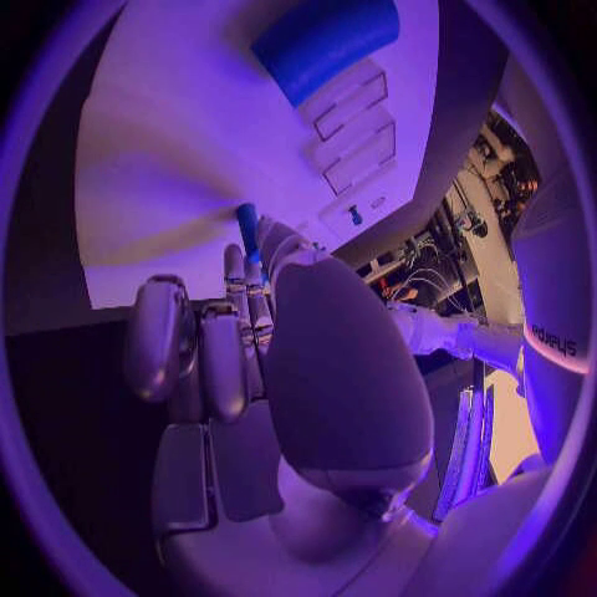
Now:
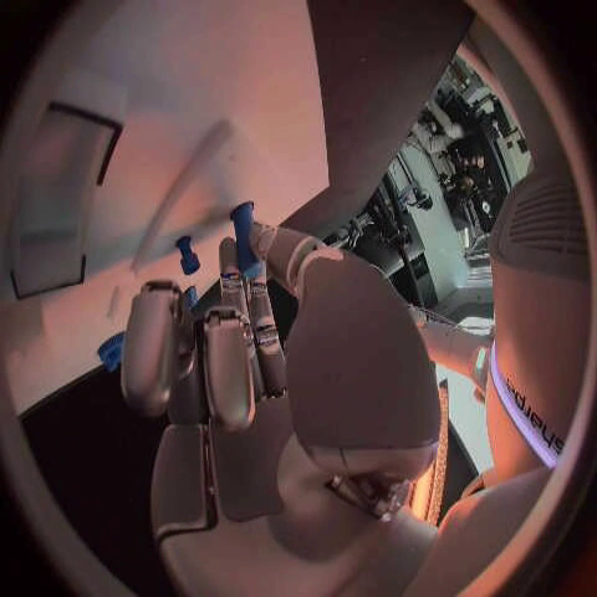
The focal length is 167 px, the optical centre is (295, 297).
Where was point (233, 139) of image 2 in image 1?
[393, 167]
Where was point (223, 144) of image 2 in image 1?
[390, 168]
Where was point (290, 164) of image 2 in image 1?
[402, 183]
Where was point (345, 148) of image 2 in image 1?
[426, 178]
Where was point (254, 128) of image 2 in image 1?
[399, 165]
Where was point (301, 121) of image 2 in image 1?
[414, 164]
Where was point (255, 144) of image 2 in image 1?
[397, 171]
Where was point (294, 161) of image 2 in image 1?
[404, 182]
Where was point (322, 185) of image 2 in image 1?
[409, 199]
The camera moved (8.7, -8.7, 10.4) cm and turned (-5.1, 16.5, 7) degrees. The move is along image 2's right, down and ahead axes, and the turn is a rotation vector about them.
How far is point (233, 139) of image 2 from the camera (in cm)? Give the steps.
In image 1: (393, 167)
Lens distortion: too large to triangulate
Depth by eye ≈ 7.0 cm
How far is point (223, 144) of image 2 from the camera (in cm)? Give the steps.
In image 1: (390, 168)
Lens distortion: too large to triangulate
Depth by eye ≈ 6.8 cm
